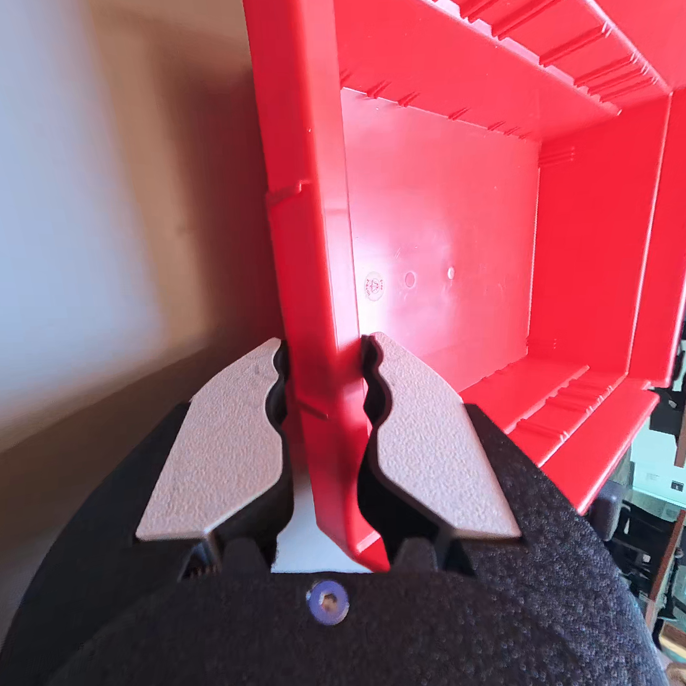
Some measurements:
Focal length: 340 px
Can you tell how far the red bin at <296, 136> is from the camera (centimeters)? The depth is 10.4cm.
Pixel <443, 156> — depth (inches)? Roughly 8.5in.
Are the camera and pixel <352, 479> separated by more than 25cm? no
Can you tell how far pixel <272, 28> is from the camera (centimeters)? Roughly 10.1cm from the viewpoint.
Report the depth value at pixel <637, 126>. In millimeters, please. About 257mm from the camera.
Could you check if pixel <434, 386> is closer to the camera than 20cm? yes
